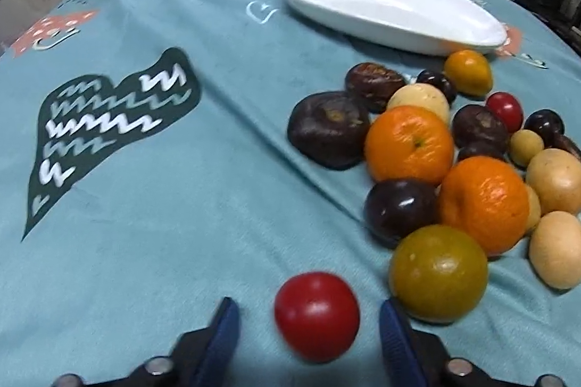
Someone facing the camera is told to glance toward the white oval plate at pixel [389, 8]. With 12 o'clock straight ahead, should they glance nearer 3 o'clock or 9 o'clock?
9 o'clock

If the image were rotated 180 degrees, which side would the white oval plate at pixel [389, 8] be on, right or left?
left

